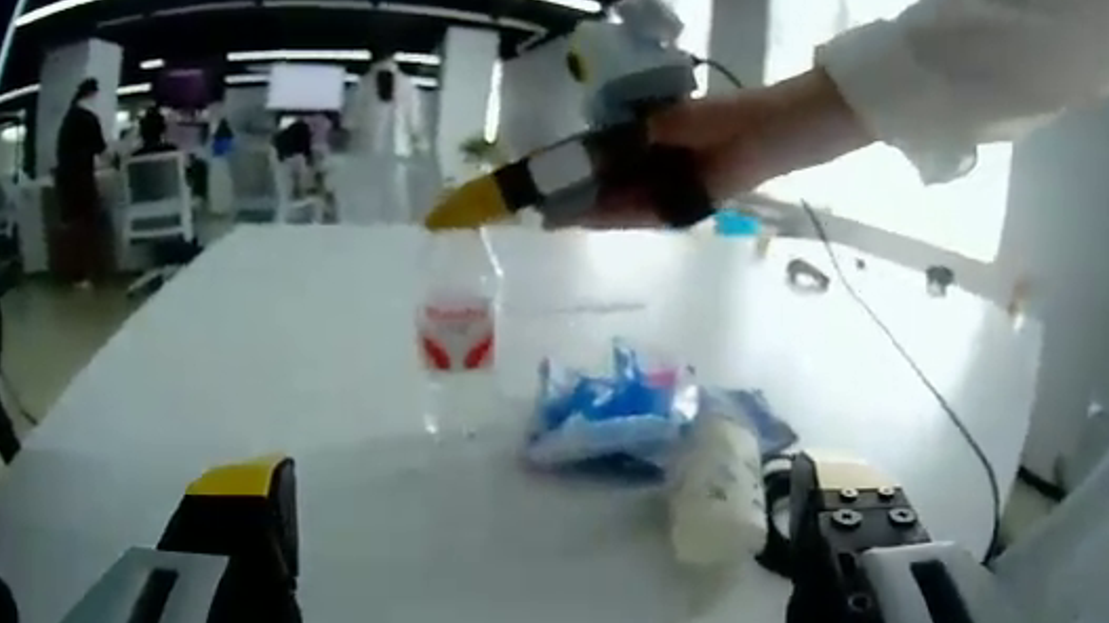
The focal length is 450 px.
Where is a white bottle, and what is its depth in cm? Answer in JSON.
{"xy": [457, 306], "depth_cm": 25.5}
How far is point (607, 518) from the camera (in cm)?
25.3
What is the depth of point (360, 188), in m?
1.552
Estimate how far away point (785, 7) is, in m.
2.311
